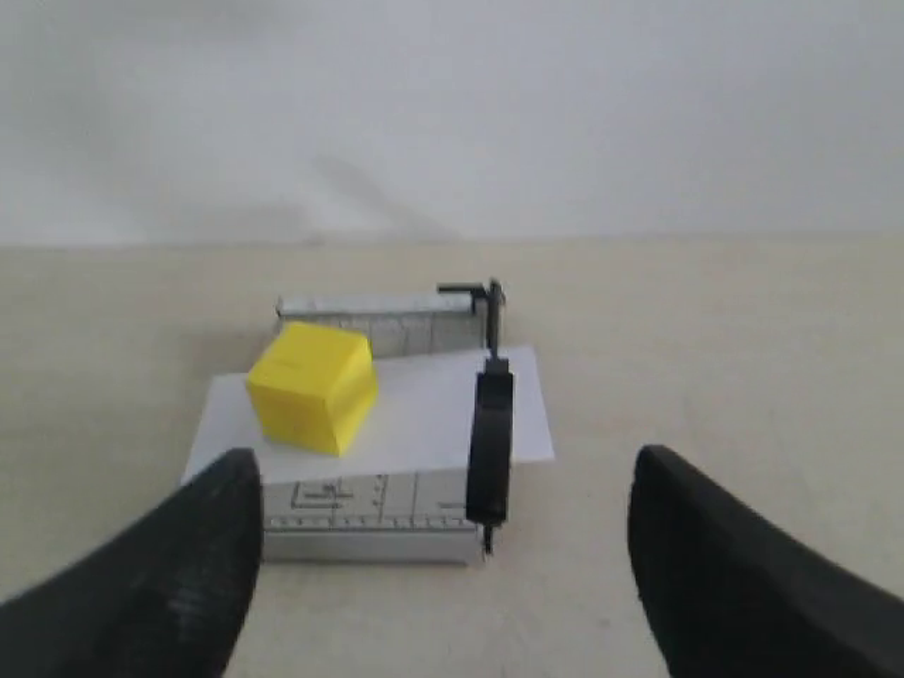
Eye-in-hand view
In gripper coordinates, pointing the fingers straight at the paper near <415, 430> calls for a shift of 2.0 cm left and 17.8 cm down.
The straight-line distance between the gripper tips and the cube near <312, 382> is 33.8 cm.
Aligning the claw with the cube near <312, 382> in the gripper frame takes 8.4 cm left and 12.8 cm down.
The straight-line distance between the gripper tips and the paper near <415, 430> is 37.2 cm.
